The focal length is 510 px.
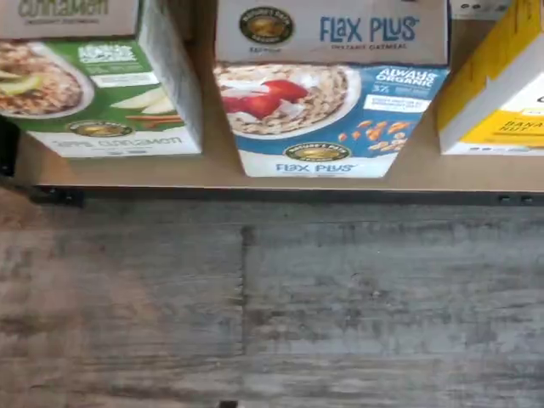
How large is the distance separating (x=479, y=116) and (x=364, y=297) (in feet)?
0.737

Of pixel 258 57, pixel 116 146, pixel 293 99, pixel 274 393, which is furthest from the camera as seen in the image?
pixel 274 393

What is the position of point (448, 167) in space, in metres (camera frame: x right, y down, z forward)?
(0.153, -0.041, 0.464)

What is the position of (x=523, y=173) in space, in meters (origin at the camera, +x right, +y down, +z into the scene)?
(0.218, -0.035, 0.462)

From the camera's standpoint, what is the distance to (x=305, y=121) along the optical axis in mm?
334

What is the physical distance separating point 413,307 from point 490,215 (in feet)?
0.407

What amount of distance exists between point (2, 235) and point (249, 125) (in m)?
0.355

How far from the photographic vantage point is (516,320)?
0.515m

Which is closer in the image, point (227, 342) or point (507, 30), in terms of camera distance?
point (507, 30)

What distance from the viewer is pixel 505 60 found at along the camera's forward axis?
0.323 meters

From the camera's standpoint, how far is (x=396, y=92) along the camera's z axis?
292 millimetres

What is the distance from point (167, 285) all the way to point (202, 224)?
0.072 metres

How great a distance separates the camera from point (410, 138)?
46.7 centimetres

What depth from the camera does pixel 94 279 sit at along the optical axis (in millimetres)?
536

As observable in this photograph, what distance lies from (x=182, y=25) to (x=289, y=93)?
0.207 m

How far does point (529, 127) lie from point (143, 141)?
29.4 centimetres

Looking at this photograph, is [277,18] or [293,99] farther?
[293,99]

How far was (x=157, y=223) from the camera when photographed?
542mm

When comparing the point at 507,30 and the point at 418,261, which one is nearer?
the point at 507,30

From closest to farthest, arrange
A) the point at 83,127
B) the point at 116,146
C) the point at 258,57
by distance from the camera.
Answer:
the point at 258,57, the point at 83,127, the point at 116,146

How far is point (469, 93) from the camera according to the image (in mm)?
386

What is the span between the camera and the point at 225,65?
268mm

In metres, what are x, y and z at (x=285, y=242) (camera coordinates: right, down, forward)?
(0.006, 0.031, 0.534)
